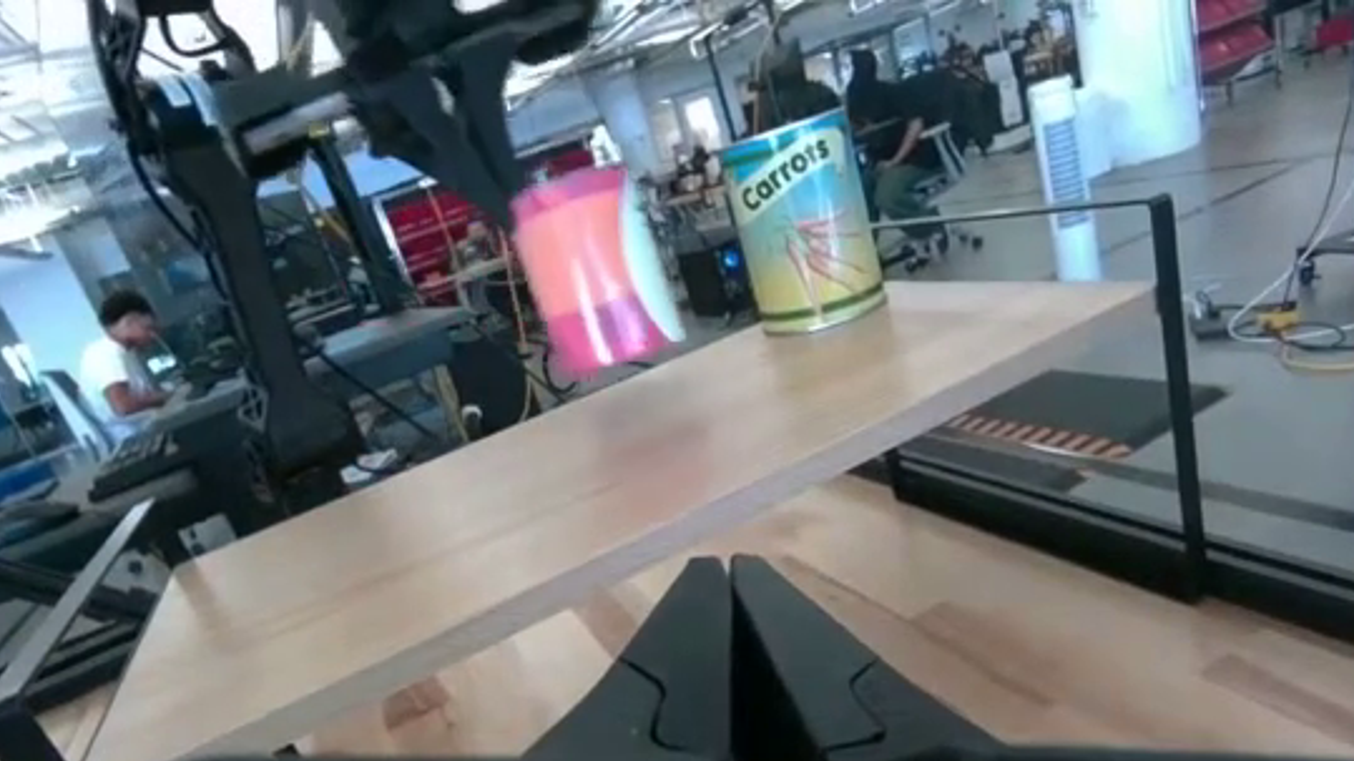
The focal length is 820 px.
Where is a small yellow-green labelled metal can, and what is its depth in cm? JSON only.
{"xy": [792, 177], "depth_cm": 40.5}
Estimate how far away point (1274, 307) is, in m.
2.906
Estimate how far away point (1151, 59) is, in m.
4.146
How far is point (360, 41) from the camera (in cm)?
34.8
